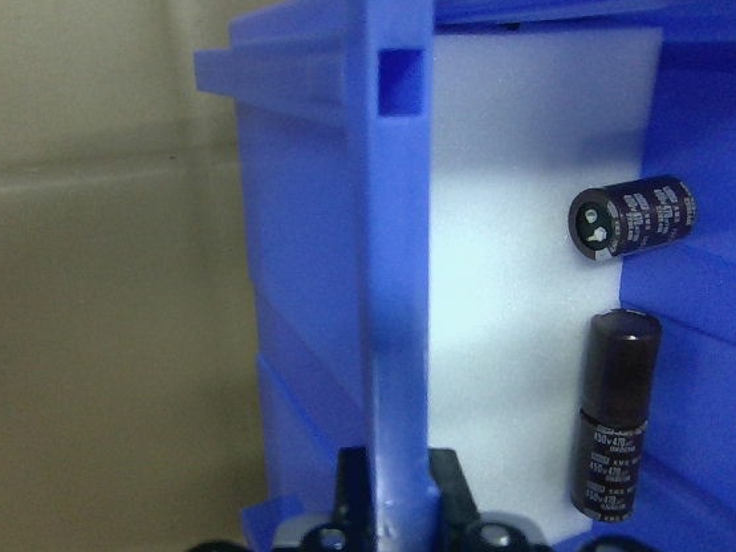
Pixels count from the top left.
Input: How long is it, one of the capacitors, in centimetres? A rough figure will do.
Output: 9
